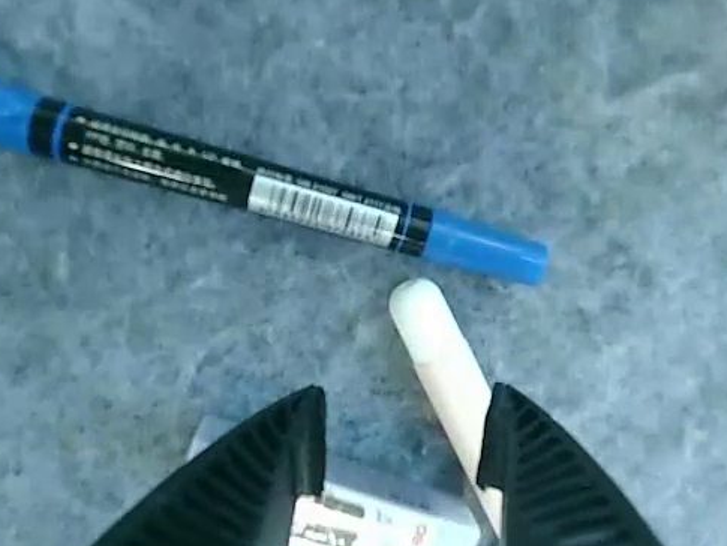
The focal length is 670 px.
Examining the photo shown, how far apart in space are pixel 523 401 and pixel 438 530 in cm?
3.4

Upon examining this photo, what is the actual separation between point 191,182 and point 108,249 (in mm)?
24

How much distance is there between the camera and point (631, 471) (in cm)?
14.9

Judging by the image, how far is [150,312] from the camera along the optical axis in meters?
0.136

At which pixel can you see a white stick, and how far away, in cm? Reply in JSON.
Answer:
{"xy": [439, 356], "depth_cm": 13.2}

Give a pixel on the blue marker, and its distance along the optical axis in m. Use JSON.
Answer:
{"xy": [213, 174], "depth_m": 0.125}

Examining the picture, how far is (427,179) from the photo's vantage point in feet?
0.450

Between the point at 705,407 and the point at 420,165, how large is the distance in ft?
0.272

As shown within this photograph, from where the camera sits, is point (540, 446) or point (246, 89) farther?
point (246, 89)

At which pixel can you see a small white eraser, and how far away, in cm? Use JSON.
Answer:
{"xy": [369, 527], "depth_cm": 13.2}

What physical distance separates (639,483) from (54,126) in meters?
0.140

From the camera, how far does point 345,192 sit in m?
0.129

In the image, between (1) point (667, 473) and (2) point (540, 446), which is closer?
(2) point (540, 446)

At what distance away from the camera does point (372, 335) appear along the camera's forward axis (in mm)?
141

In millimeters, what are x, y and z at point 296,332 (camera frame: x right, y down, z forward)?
(-14, 12, 139)

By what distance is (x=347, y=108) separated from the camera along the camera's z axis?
13.4 cm

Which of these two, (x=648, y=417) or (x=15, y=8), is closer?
(x=15, y=8)

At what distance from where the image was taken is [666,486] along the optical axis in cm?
15.0

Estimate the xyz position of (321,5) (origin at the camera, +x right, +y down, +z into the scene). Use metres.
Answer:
(-0.008, -0.052, 0.131)

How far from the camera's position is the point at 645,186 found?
0.141m
